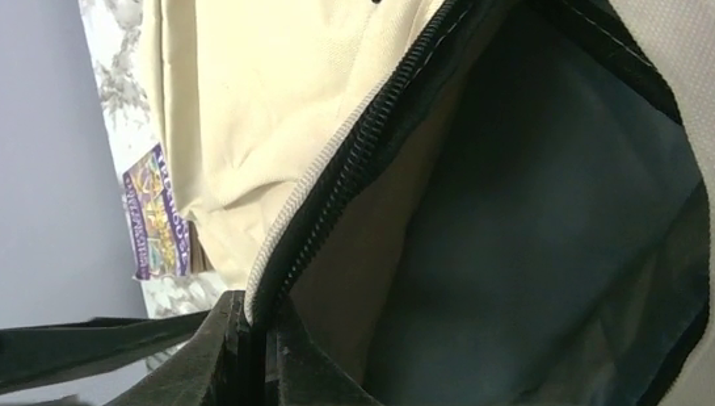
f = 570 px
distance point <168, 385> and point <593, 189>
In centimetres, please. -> 17.8 centimeters.
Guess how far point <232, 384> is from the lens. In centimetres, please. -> 9.2 centimeters.
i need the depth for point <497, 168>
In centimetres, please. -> 23.5 centimeters.
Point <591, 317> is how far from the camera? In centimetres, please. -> 22.2 centimeters.
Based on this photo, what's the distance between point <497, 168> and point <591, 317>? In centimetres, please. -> 6.5 centimeters.
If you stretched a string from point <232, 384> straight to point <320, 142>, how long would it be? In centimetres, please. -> 20.4 centimeters.
